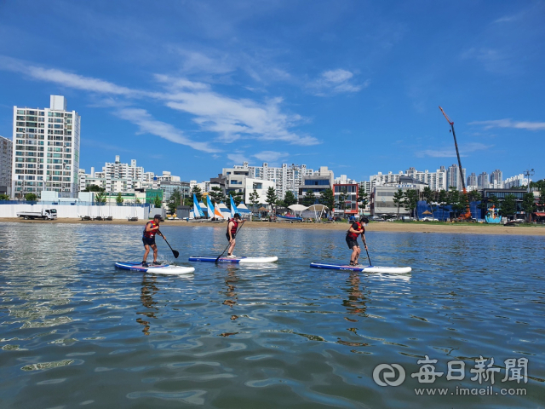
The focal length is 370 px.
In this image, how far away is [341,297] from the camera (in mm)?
10938

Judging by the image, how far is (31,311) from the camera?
28.9 ft

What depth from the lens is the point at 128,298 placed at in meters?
10.4

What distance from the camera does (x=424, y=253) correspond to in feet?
84.8

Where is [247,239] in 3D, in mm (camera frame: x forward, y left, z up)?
(37250, 2549, -3586)

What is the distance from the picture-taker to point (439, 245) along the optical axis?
33.5 m

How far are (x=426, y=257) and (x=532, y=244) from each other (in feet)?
75.2

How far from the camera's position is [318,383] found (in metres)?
5.34

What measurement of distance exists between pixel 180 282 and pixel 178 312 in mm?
4337

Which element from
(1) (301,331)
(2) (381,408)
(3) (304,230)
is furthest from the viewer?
(3) (304,230)

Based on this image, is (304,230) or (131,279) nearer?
(131,279)

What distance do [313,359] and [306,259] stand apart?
1468cm

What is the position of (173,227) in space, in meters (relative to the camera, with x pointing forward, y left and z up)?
(61.56, 16.64, -3.93)

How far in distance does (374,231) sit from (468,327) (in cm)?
5348

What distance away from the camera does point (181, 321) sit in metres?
8.09

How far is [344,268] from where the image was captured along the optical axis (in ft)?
53.7

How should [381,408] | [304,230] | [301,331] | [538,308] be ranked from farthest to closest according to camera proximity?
1. [304,230]
2. [538,308]
3. [301,331]
4. [381,408]

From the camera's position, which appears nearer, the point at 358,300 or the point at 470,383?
the point at 470,383

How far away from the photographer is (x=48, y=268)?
15227 mm

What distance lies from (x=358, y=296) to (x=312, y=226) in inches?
2329

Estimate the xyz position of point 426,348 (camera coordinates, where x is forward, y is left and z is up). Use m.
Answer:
(6.74, -2.82, -2.65)

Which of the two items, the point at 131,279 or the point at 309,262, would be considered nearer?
the point at 131,279

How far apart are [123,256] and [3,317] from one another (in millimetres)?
12064
